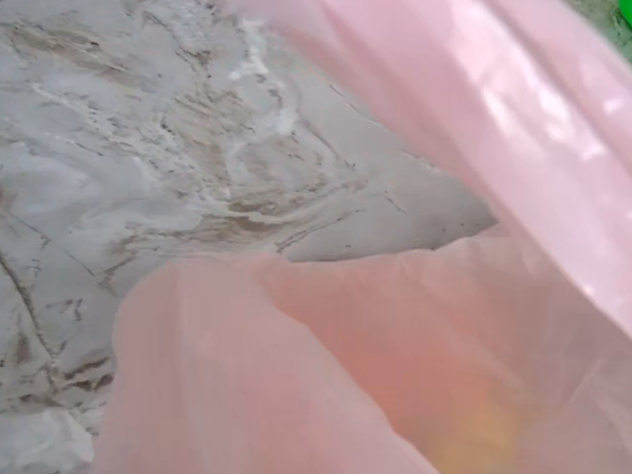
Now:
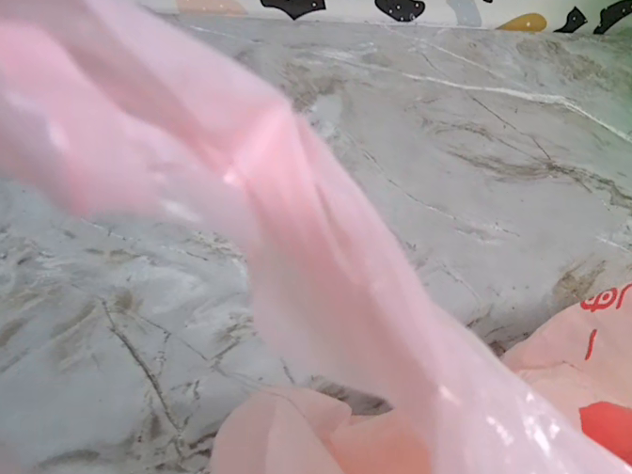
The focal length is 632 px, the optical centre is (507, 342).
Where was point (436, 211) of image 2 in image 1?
[381, 127]
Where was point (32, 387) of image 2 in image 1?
out of view
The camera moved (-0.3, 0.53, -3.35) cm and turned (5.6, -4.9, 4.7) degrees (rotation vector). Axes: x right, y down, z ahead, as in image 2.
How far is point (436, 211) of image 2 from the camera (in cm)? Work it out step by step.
Same point in image 1: (381, 127)
Lens distortion: small, but non-square pixels can throw off triangulation
Estimated depth: about 43.2 cm
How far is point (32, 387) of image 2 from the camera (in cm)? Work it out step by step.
Same point in image 1: out of view, so can't triangulate
Estimated depth: about 29.7 cm
